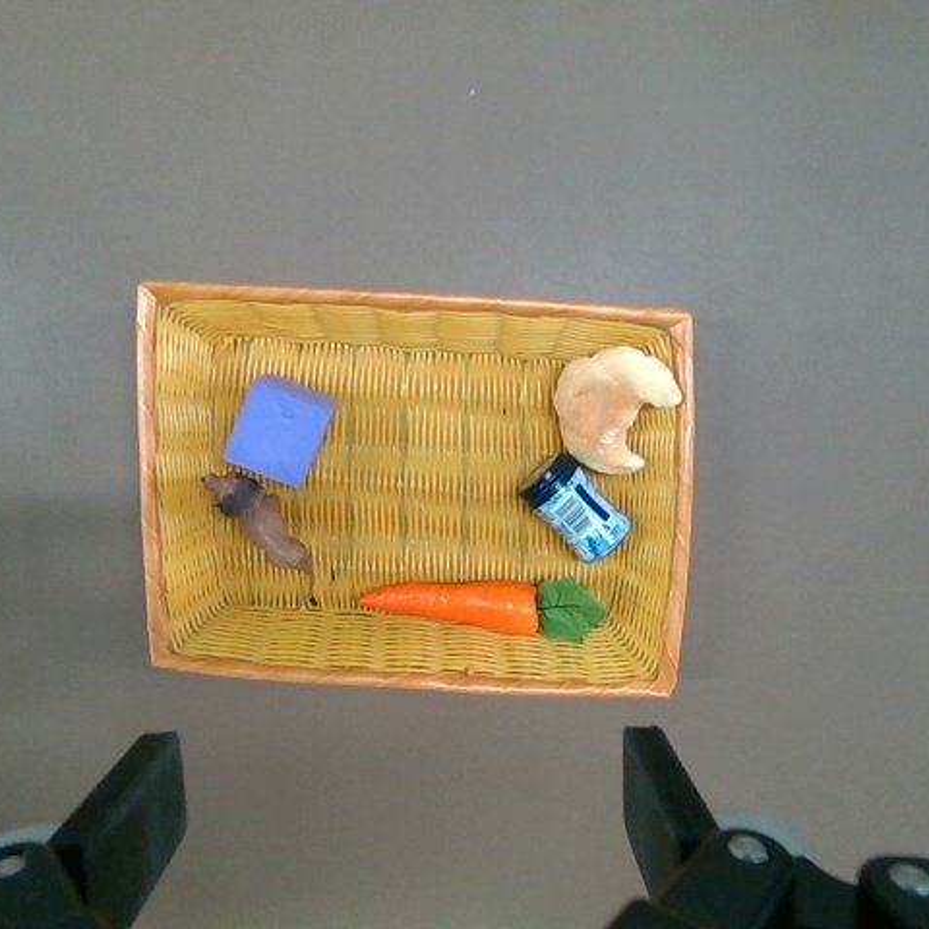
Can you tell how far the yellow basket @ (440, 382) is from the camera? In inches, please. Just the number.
23.3

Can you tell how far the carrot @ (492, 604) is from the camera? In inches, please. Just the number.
23.0

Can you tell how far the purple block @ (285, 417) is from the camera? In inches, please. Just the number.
21.0

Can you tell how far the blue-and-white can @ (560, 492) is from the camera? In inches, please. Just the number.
22.0

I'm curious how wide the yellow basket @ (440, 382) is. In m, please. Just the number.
0.395

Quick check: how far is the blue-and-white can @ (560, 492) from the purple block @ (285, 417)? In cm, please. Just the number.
20.8

